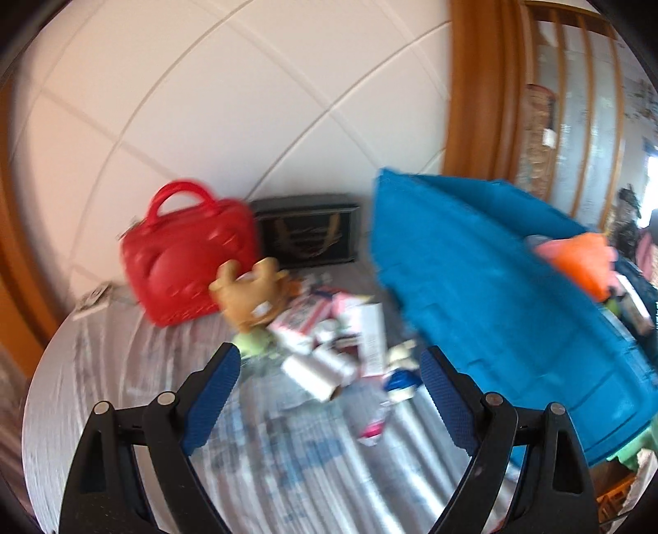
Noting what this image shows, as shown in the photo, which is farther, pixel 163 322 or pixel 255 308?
pixel 163 322

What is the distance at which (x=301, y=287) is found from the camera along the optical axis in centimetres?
51.6

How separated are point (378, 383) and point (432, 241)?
254 millimetres

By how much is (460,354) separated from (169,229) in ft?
1.724

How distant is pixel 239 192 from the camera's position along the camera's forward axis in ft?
2.132

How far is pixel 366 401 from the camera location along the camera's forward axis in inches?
15.00

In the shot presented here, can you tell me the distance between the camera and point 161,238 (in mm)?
388

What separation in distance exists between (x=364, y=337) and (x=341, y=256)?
0.309 m

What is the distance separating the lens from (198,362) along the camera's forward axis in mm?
429

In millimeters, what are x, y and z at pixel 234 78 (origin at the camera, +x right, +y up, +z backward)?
(-236, 507, -462)

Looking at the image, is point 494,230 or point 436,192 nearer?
point 494,230

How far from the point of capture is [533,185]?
0.913 meters

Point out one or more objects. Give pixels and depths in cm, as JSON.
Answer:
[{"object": "red handbag", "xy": [185, 259], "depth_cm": 41.5}, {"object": "bench", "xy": [288, 460], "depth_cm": 29.5}, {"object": "dark box", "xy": [309, 234], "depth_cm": 63.8}]

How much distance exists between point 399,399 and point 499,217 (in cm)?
53.9

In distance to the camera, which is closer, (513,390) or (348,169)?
(513,390)

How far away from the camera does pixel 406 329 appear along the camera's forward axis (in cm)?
50.3

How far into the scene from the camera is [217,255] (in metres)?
0.446

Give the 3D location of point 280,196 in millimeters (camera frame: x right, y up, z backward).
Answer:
(-136, 237, -705)
